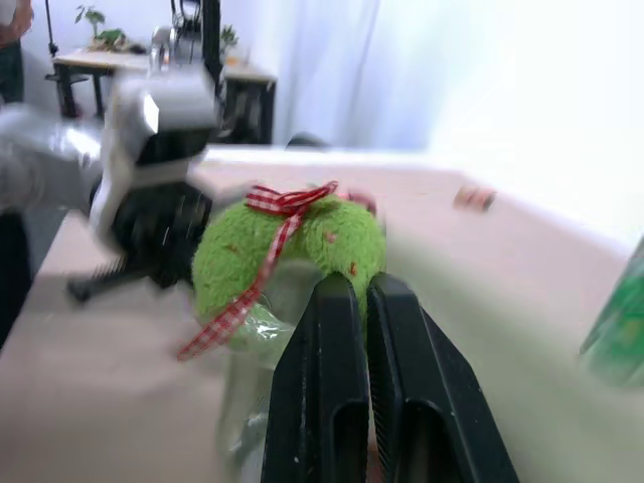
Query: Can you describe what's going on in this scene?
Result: A dark two-fingered gripper is in front of a fuzzy green item tied with a checked ribbon, above a pale tabletop. A blurry white and black robot arm is on the left, and there is a desk with plants in the background. The right side is very bright, and something green and see-through pokes in at the edge.
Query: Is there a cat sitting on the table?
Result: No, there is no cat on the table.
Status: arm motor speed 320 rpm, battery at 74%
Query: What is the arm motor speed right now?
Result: The arm motor speed is 320 rpm.
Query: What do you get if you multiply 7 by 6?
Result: Multiplying 7 by 6 gives 42.
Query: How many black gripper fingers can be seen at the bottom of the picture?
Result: Two fingers
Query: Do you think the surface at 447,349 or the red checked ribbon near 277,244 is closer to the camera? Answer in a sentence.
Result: In the comparison between the surface at 447,349 and the red checked ribbon near 277,244, the closer to the camera is the surface at 447,349.
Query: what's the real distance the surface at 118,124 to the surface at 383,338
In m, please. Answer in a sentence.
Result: Between the surface at 118,124 and the surface at 383,338, the distance is 0.164 m.
